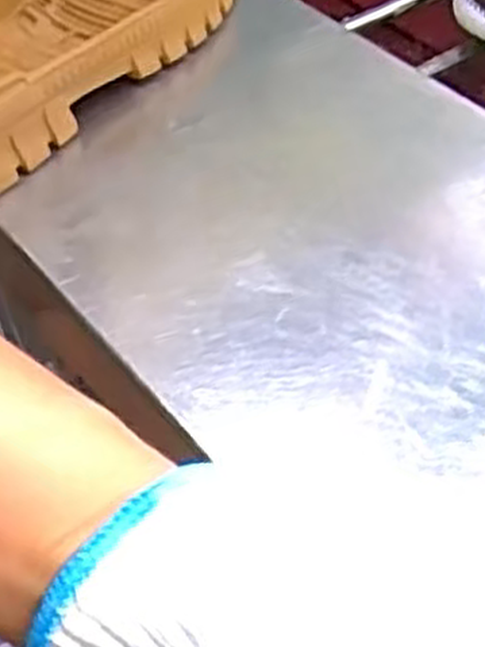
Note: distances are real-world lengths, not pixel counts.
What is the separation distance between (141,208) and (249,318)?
94mm

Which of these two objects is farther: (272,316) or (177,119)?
(177,119)

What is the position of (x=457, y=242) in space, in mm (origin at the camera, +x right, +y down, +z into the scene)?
(96, -36, 420)

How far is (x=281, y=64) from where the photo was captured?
1.762 feet

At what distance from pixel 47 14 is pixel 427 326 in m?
0.316

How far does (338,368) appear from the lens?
374 millimetres

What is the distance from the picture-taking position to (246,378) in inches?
14.65

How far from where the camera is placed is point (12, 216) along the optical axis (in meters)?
0.454

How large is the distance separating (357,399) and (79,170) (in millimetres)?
204

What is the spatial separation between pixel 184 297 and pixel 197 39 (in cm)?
20.2

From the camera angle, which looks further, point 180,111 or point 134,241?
point 180,111

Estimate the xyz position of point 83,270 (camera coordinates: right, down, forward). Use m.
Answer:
(-0.071, -0.024, 0.425)

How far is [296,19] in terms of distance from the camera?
0.576 meters

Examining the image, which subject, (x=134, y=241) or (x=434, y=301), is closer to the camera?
(x=434, y=301)

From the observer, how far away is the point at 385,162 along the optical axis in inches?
18.11

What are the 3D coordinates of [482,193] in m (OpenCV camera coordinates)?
(0.113, -0.061, 0.442)

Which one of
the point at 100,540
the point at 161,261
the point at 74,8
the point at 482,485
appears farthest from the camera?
the point at 74,8

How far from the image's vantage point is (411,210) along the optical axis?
1.429ft

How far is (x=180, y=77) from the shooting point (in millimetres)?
533

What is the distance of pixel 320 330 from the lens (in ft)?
1.275

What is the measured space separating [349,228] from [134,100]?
6.47 inches

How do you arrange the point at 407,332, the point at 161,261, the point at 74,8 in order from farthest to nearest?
1. the point at 74,8
2. the point at 161,261
3. the point at 407,332

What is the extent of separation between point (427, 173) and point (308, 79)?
107 millimetres
